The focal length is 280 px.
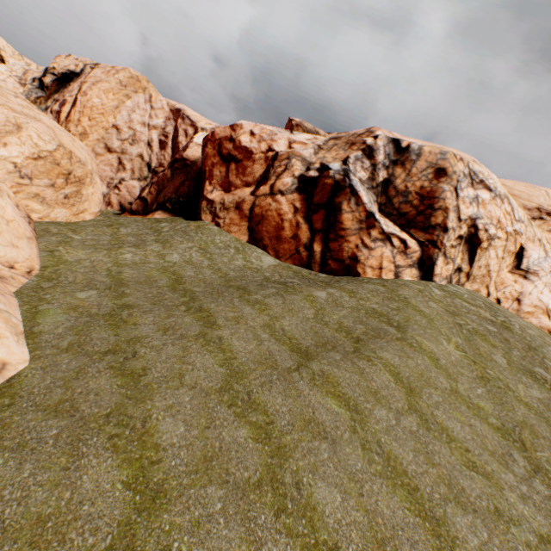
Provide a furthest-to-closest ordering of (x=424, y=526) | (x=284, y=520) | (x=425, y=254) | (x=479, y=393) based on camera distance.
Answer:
(x=425, y=254)
(x=479, y=393)
(x=424, y=526)
(x=284, y=520)

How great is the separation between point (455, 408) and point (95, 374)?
12994 mm

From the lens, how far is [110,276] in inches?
627

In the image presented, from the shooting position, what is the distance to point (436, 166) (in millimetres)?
23188

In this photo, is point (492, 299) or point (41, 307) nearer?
point (41, 307)

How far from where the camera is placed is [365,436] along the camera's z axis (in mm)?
8477

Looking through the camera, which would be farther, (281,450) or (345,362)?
(345,362)

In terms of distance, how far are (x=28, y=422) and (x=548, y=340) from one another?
96.1 feet

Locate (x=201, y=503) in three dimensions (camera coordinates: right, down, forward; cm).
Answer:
(-158, 482, 583)

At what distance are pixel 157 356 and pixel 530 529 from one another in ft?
39.4

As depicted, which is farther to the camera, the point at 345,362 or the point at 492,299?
the point at 492,299

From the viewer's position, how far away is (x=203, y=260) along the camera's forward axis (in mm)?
21094

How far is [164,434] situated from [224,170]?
26.5 m

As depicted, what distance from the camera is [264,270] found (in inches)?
856

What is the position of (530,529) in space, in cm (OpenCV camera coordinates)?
(694, 689, 749)

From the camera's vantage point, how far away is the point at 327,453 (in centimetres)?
764

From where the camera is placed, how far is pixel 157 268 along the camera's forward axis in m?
18.5

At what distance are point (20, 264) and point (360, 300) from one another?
1841 centimetres

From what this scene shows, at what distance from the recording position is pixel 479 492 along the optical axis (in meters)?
7.97

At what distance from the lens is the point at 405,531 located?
6.42 meters

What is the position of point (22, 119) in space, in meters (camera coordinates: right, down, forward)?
(-19.53, -12.08, 21.30)

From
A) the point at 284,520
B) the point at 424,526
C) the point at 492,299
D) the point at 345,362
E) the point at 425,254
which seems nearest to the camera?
the point at 284,520

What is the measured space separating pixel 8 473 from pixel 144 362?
13.2 feet
